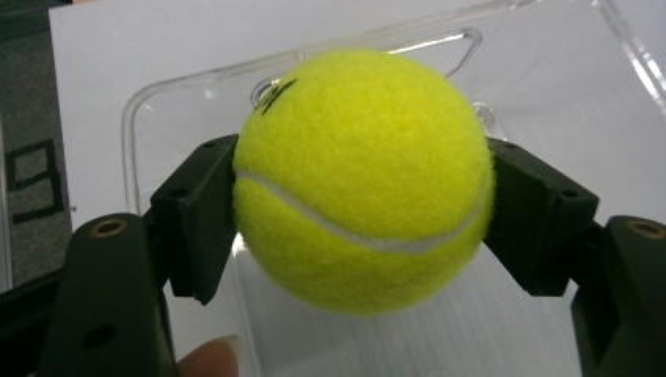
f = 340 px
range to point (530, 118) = 180 mm
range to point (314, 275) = 80 mm
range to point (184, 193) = 78 mm
